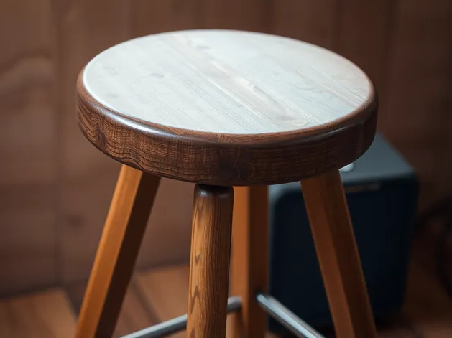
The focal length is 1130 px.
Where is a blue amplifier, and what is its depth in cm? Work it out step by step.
Location: (372, 232)
Edge pixels: (270, 328), (412, 170)
Size in pixels = √((412 − 270)² + (328 − 170)²) = 212 px
True size ≈ 29.0 cm
Depth = focal length × true size ÷ size in pixels = 1130 × 29.0 ÷ 212 = 154.6 cm
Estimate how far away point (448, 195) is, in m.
1.879
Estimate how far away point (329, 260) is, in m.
1.221
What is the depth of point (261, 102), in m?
1.117
